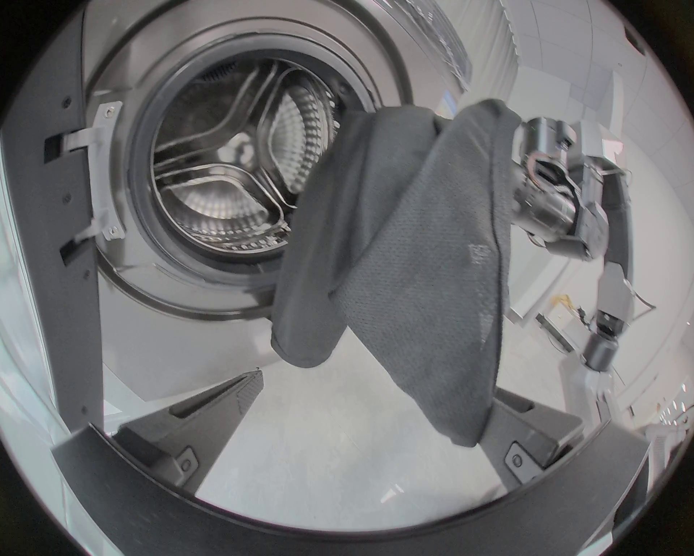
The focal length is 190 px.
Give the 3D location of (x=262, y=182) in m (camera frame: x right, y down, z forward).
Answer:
(-0.226, -0.254, 0.443)

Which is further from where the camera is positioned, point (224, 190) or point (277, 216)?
point (277, 216)

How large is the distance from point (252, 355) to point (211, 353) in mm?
105

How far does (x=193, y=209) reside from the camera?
1.225ft

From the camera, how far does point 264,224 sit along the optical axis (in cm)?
53.5

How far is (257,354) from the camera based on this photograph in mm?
400

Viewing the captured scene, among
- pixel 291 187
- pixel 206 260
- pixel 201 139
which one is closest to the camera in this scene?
pixel 206 260

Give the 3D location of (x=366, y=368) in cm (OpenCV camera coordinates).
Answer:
(6.7, 30.4, 59.4)

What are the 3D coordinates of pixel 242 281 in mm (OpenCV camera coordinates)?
(-160, 6, 266)

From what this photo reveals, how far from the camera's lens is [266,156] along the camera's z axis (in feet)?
1.324

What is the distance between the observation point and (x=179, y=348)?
242mm

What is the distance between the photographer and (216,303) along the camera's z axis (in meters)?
0.253

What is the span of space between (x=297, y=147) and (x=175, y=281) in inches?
17.93

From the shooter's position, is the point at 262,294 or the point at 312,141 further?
the point at 312,141

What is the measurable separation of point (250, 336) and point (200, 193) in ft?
1.204

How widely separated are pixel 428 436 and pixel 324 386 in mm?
365

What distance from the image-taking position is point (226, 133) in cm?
31.3

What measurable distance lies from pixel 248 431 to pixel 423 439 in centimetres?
48.8

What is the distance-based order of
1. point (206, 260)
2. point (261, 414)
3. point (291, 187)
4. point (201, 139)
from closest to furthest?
1. point (206, 260)
2. point (201, 139)
3. point (261, 414)
4. point (291, 187)

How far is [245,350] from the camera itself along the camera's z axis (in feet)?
1.185

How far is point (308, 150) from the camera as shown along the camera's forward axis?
1.539ft

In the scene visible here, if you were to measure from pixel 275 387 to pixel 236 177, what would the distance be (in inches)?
21.80
